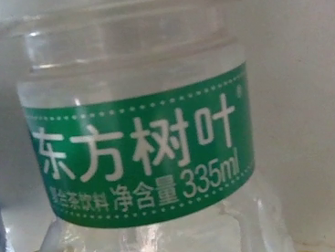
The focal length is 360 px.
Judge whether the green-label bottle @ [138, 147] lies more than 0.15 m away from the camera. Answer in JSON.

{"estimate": false}

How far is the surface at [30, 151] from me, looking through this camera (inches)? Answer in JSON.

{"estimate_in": 4.2}

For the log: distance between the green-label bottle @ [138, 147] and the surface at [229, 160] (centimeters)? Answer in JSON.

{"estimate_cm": 2.0}

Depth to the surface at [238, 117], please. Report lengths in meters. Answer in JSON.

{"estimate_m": 0.077}

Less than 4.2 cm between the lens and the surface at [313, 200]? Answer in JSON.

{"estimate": false}

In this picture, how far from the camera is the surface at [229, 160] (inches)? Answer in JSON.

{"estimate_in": 3.0}

